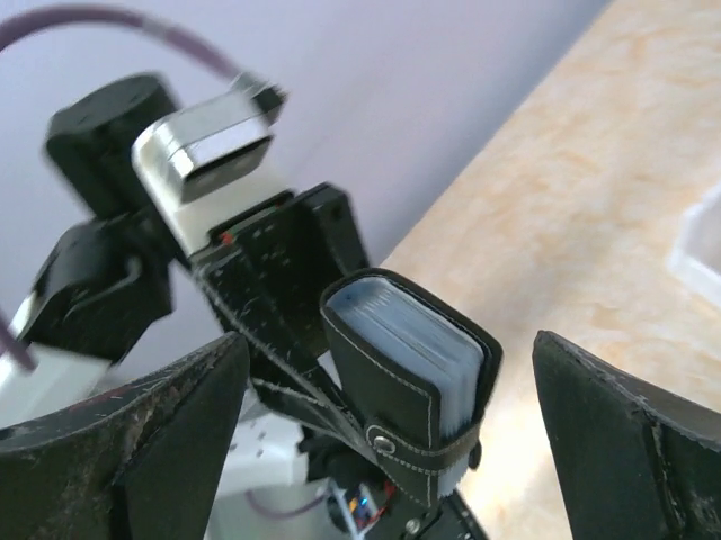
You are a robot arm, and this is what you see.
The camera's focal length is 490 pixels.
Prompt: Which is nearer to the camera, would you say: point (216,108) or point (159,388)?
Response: point (159,388)

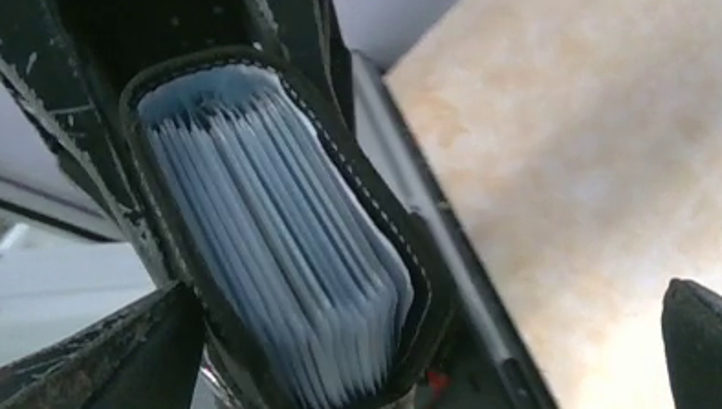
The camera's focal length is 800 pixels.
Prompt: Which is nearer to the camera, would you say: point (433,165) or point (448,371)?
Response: point (448,371)

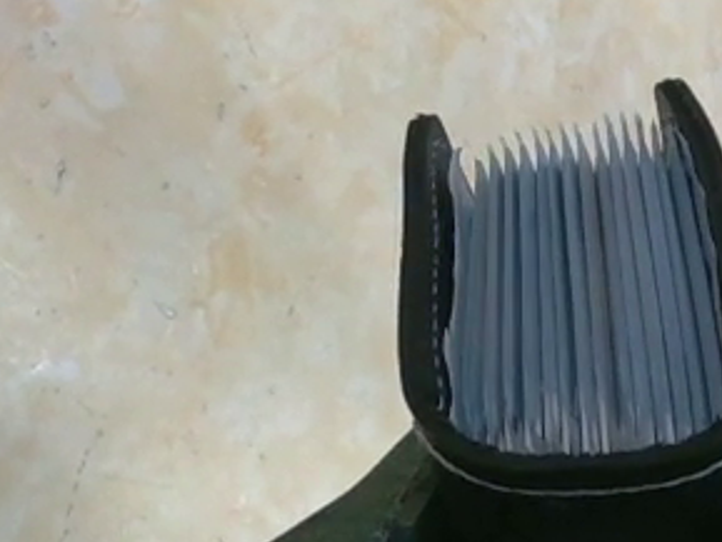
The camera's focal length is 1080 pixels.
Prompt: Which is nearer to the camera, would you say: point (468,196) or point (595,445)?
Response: point (595,445)

